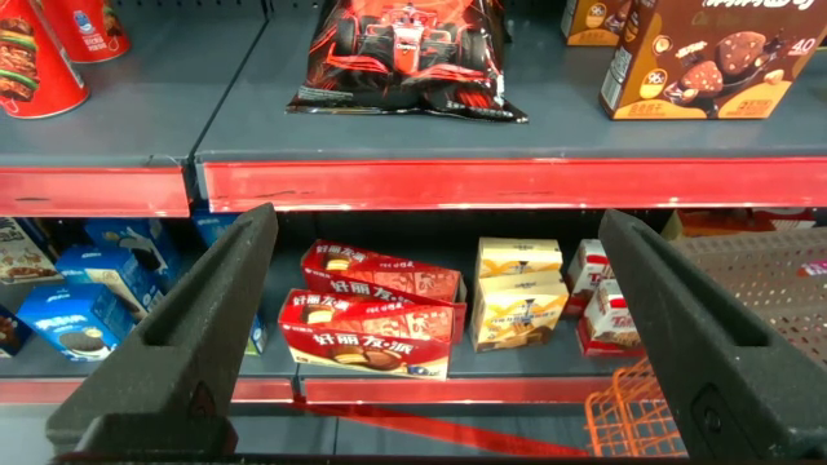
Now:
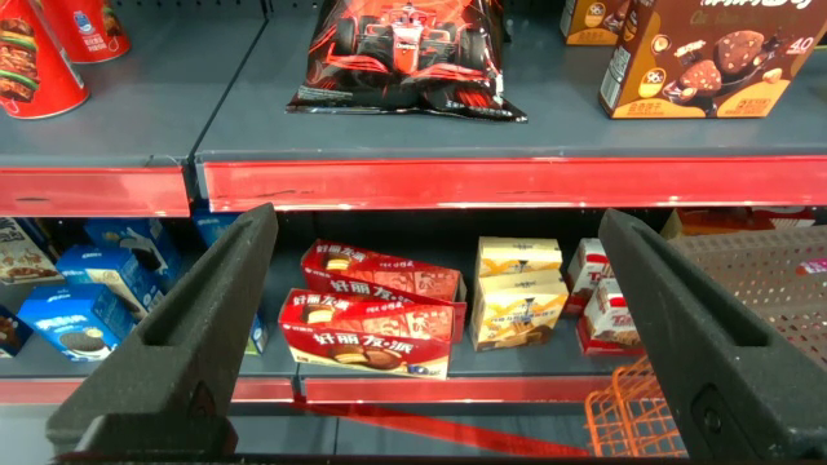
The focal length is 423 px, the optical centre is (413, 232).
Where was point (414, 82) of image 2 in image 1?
[414, 82]
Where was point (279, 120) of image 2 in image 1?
[279, 121]
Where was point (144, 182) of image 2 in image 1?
[143, 182]
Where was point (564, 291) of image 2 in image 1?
[564, 292]
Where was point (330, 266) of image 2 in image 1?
[330, 267]
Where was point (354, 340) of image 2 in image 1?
[354, 340]
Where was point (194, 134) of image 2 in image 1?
[194, 135]
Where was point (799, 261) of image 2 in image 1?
[800, 263]
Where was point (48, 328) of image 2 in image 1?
[47, 328]
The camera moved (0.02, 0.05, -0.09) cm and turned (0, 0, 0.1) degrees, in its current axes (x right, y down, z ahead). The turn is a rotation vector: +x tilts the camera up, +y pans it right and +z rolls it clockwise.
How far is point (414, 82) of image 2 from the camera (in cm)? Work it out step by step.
Match in image 1: (414, 82)
Lens distortion: small
With the camera's turn undone = (414, 82) rotated by (0, 0, -0.1) degrees = (414, 82)
Shift in x = 414 − 414 = 0 px, too small to triangulate
Estimated depth ≈ 35.4 cm
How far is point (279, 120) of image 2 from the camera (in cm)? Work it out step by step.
Match in image 1: (279, 121)
Lens distortion: small
With the camera's turn undone = (279, 121) rotated by (0, 0, -0.1) degrees = (279, 121)
Shift in y = 121 − 120 = 1 px, too small to triangulate
Estimated depth ≈ 38.0 cm
